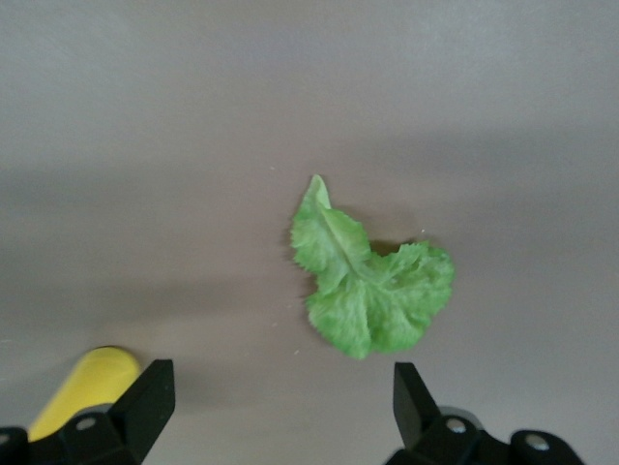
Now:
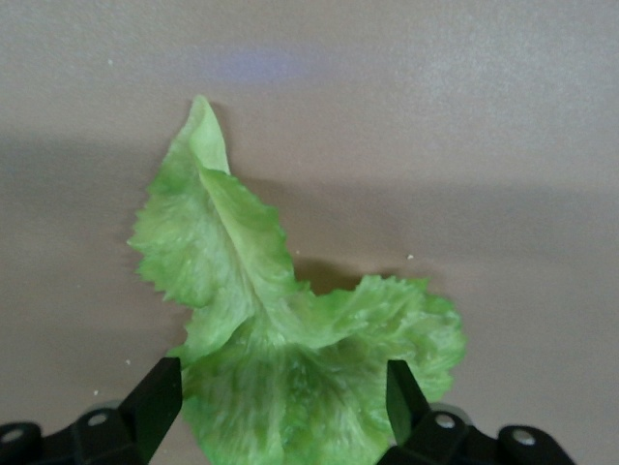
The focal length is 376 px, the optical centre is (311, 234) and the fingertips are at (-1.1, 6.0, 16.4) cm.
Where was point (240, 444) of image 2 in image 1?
[350, 336]
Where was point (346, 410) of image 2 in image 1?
[399, 313]
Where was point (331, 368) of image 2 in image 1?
[389, 292]
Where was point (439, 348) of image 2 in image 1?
[441, 273]
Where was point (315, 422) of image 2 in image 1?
[384, 322]
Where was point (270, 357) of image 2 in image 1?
[358, 292]
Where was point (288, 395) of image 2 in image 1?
[369, 310]
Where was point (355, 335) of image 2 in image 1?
[398, 274]
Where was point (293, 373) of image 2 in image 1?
[370, 298]
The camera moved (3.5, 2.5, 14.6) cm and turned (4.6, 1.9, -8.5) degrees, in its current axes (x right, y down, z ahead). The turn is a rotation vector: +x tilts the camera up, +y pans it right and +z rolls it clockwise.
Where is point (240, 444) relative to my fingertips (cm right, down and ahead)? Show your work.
In image 1: (350, 336)
Lens distortion: small
Corrected for the turn = (350, 336) rotated by (-4.6, -1.9, 8.5) degrees = (320, 373)
Disparity in x = 320 - 240 = 80 px
Pixels from centre = 320 - 311 = 9 px
Depth = (focal length * move right - pixels from centre * move ahead) / disparity = (376 * 3.5 - 9 * 14.6) / 80 = (1316 - 131.4) / 80 = 1184.6 / 80 = 14.8 cm
Right of the camera = (x - centre x) * depth / focal length = (240 - 311) * 14.8 / 376 = -2.8 cm
Down from the camera = (y - centre y) * depth / focal length = (444 - 234) * 14.8 / 376 = 8.3 cm
From the fingertips = (right, down, depth) - fingertips = (-2.8, 8.3, 14.8) - (-1.1, 6.0, 16.4) = (-1.7, 2.3, -1.6) cm
Between the fingers? no
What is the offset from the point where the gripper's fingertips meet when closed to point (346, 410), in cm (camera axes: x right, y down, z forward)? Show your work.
In image 1: (399, 313)
Lens distortion: small
Corrected for the turn = (399, 313) rotated by (-4.6, -1.9, 8.5) degrees = (373, 356)
Disparity in y = 356 - 410 = -54 px
Pixels from centre = 356 - 234 = 122 px
Depth = (focal length * move down - pixels from centre * move ahead) / disparity = (376 * 2.5 - 122 * 14.6) / (-54) = (940 - 1781.2) / (-54) = -841.2 / (-54) = 15.6 cm
Right of the camera = (x - centre x) * depth / focal length = (346 - 311) * 15.6 / 376 = 1.5 cm
Down from the camera = (y - centre y) * depth / focal length = (410 - 234) * 15.6 / 376 = 7.3 cm
From the fingertips = (right, down, depth) - fingertips = (1.5, 7.3, 15.6) - (-1.1, 6.0, 16.4) = (2.6, 1.3, -0.8) cm
Between the fingers? maybe
